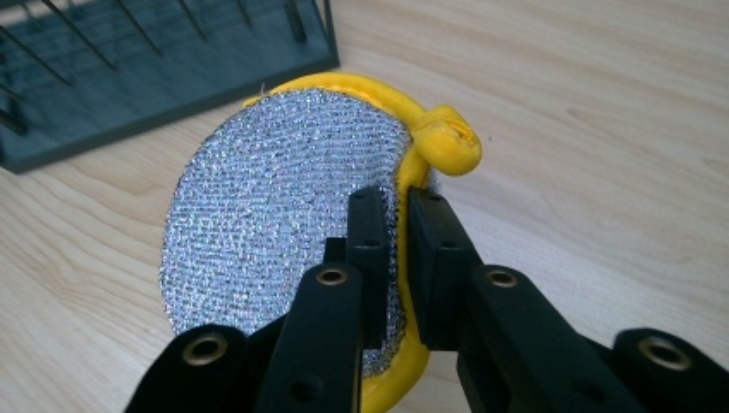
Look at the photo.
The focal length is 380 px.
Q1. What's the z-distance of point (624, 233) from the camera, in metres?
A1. It's about 0.196m away.

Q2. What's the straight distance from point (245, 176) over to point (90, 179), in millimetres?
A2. I get 193mm.

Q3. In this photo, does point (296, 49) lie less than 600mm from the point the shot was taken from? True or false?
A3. true

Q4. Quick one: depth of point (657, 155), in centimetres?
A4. Looks like 21.2cm.

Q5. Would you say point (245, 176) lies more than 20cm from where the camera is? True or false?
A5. false

